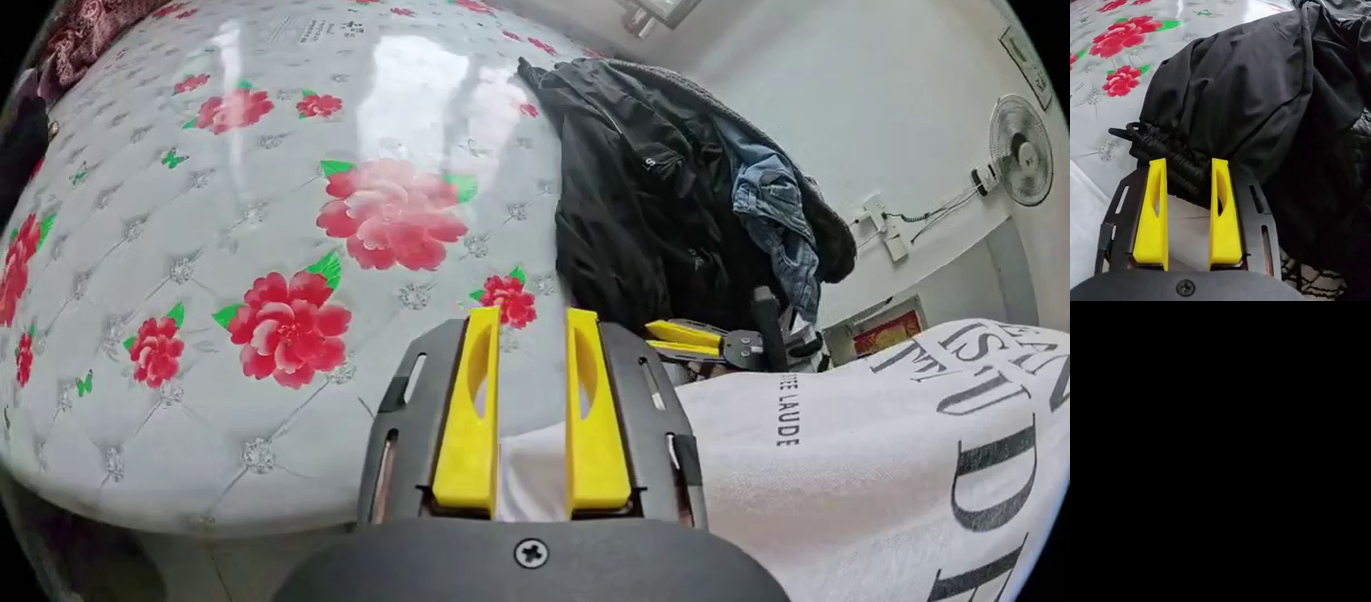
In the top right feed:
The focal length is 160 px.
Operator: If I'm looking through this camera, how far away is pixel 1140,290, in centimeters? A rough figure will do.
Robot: 3cm, roughly.
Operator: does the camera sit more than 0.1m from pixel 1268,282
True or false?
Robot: False
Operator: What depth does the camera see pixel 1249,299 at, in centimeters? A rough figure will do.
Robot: 4cm from the camera.
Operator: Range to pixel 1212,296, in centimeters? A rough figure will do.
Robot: The depth is 4cm.
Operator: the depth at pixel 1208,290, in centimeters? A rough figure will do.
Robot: Approximately 4cm.
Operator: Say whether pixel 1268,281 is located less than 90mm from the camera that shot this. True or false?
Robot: True
